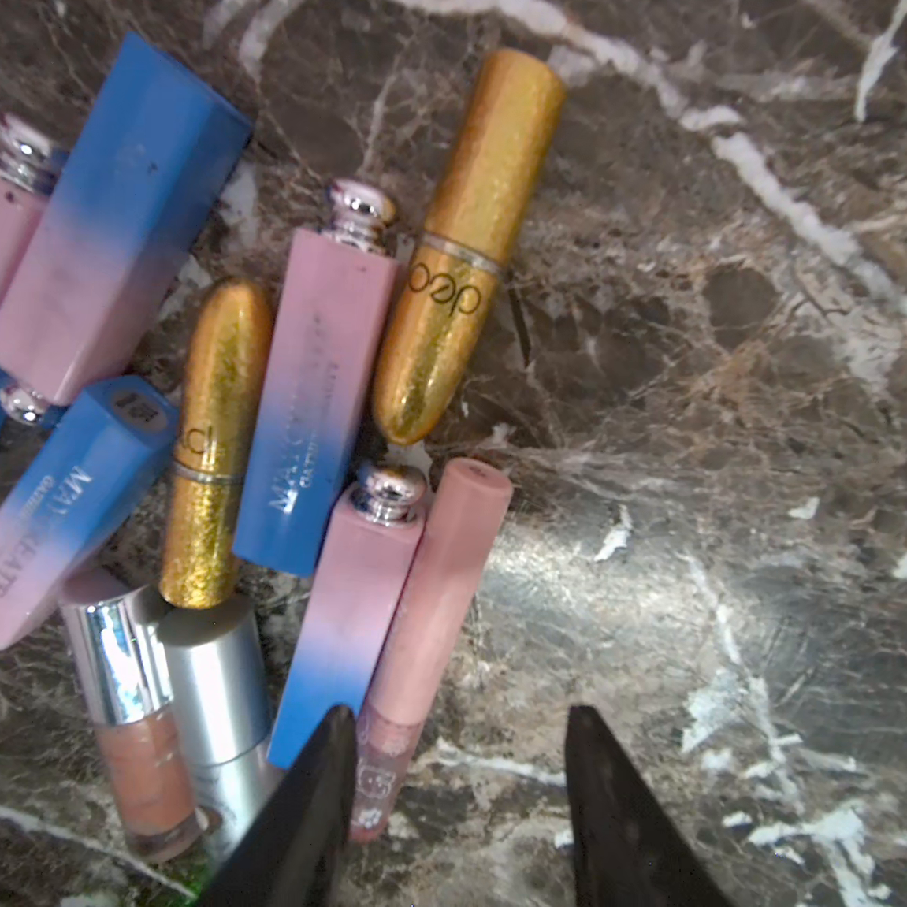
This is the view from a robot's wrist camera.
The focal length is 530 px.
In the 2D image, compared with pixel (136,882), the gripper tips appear higher.
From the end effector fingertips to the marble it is 11.1 cm.
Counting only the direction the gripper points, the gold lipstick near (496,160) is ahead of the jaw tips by 4.9 cm.
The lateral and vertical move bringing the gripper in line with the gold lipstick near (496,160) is 0.7 cm to the right and 8.6 cm up.
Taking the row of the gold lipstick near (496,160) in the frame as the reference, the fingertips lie below it.
